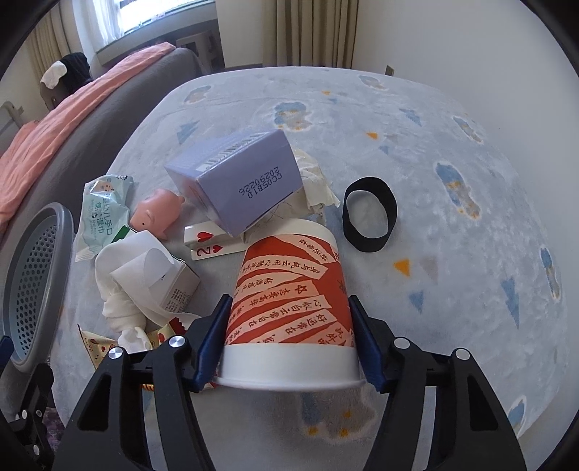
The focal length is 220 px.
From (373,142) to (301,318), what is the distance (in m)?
0.23

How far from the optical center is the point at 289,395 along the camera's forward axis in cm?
11.7

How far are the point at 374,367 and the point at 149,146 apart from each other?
0.34 meters

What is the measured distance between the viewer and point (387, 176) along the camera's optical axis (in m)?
0.20

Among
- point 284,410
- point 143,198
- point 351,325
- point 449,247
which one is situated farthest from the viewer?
point 143,198

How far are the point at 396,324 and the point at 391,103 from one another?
0.34 meters

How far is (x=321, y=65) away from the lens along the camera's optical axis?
1360 mm

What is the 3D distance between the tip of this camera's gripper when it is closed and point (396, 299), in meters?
0.08

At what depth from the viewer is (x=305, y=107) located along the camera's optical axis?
10.82 inches

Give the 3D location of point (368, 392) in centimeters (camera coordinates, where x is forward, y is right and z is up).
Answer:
(11.6, 5.2, -9.9)

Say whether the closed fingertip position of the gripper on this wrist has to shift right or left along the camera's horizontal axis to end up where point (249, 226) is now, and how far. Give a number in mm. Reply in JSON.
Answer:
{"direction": "left", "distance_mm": 19}

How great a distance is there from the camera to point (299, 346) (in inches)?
2.81

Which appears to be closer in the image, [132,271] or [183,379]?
[183,379]

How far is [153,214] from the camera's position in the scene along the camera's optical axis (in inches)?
5.90

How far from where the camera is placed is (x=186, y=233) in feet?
0.52

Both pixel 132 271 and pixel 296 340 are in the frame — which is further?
pixel 132 271

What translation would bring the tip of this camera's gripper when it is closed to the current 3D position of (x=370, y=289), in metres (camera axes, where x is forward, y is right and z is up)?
(0.022, 0.056, 0.003)

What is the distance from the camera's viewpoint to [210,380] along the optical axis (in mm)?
69

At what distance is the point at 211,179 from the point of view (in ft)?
0.25

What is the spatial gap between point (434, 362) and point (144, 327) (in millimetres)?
172

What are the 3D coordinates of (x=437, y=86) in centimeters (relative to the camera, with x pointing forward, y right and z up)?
(53.0, 54.6, 57.9)

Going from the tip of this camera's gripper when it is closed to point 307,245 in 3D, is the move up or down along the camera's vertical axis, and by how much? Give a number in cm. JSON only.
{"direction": "up", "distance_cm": 3.5}

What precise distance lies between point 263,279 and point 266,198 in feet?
0.11

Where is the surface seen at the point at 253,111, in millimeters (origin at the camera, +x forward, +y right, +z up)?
(271, -51, 185)

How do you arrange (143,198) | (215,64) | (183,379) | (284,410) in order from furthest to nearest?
1. (215,64)
2. (143,198)
3. (284,410)
4. (183,379)

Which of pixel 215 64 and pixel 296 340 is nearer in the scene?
pixel 296 340

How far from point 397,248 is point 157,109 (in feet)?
1.46
